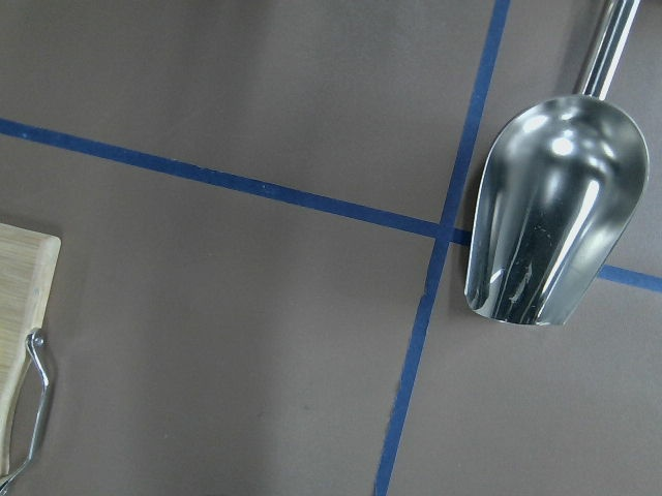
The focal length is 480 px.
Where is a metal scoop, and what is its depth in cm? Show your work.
Location: (566, 173)
Opposite edges: (502, 130), (640, 195)
Apparent span = sqrt((640 - 502)**2 + (195 - 130)**2) = 153 px
Physical span ~ 9.5 cm
Depth = focal length * physical span / apparent span = 480 * 9.5 / 153 = 29.8 cm
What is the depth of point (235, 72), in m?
0.320
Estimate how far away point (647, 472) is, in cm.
33.7
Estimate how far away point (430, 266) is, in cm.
32.8
